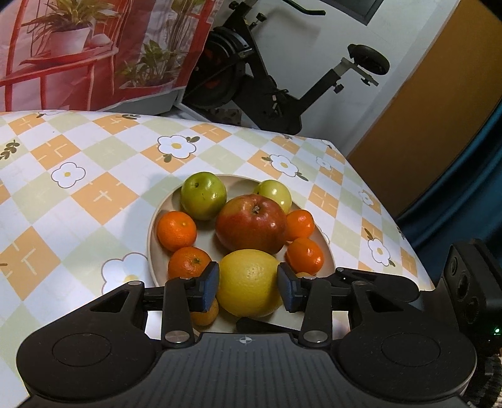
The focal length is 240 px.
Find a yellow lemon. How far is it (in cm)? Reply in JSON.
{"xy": [249, 282], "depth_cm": 14.7}
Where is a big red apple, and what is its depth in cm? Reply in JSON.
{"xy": [251, 223], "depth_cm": 19.4}
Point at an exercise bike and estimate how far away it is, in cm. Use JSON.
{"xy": [267, 78], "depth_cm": 94.7}
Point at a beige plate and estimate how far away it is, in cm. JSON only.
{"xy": [154, 220], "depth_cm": 19.2}
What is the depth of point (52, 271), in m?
0.143
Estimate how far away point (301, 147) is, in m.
0.477
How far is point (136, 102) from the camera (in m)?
0.882
